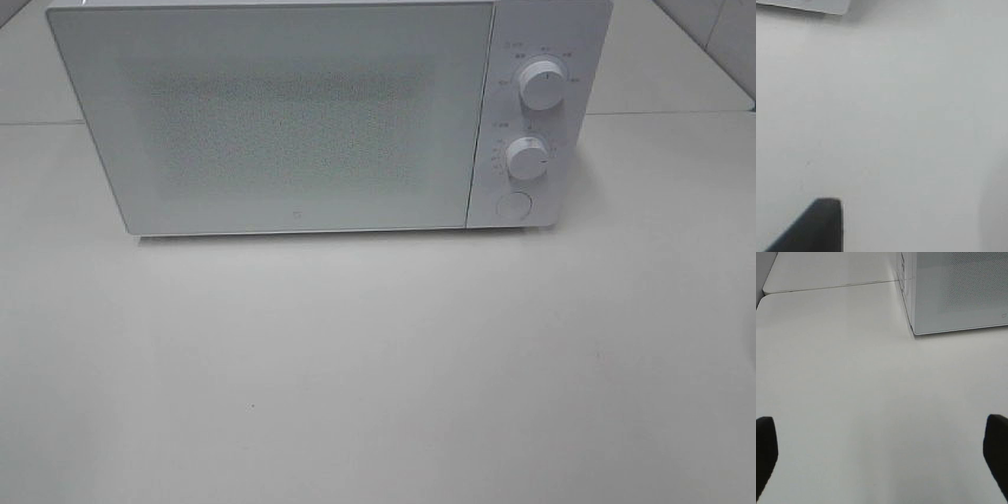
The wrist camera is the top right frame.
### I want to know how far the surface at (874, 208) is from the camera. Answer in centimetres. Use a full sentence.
The distance between the lens and the surface at (874, 208) is 41.2 centimetres.

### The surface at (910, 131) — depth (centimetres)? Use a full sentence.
The range from the camera to the surface at (910, 131) is 45.5 centimetres.

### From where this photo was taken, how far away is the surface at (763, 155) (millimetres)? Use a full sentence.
Looking through the camera, the surface at (763, 155) is about 444 millimetres away.

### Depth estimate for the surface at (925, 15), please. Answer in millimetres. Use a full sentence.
From the viewpoint of this photo, the surface at (925, 15) is 543 millimetres away.

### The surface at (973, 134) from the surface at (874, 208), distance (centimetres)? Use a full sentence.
distance from the surface at (973, 134) to the surface at (874, 208) is roughly 9.9 centimetres

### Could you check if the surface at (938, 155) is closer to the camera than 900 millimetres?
yep

